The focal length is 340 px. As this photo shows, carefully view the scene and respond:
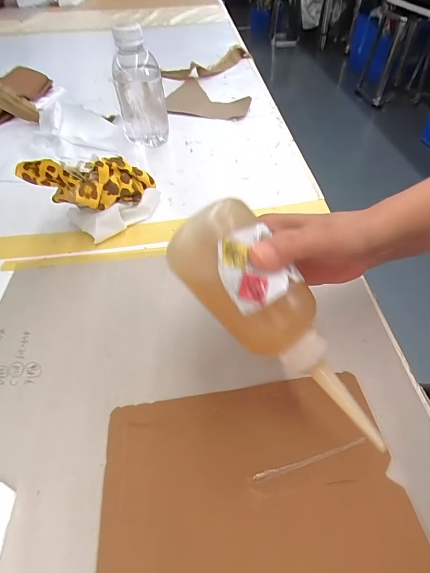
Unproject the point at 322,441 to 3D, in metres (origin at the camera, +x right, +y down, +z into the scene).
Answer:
(0.075, 0.108, 0.240)

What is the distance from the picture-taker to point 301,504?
0.22 m

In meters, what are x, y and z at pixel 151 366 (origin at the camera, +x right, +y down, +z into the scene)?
(-0.054, 0.067, 0.291)

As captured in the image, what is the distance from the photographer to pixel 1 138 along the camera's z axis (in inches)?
23.92

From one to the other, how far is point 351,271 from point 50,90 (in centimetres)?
78.6

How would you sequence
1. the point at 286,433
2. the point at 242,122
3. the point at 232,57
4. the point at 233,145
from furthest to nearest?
the point at 232,57, the point at 242,122, the point at 233,145, the point at 286,433

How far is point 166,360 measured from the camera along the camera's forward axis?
29.2 centimetres

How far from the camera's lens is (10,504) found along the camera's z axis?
22.2 centimetres

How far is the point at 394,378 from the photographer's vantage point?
0.27 meters

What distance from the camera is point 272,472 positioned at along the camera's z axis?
0.23m

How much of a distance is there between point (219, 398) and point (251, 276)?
0.12 meters

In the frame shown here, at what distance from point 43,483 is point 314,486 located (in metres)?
0.18

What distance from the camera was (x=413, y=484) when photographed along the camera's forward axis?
8.60 inches

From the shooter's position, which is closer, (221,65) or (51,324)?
(51,324)

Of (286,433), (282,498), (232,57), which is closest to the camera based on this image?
(282,498)

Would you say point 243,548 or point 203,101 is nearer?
point 243,548

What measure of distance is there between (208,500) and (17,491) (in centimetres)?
12.8

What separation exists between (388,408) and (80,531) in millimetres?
224

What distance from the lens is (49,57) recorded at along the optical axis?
118.4cm

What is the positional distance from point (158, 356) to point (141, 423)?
0.06 m

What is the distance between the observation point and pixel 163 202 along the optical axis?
0.46 meters

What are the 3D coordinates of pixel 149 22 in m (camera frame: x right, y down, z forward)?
(-0.244, -0.979, 1.274)

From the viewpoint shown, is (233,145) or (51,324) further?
(233,145)
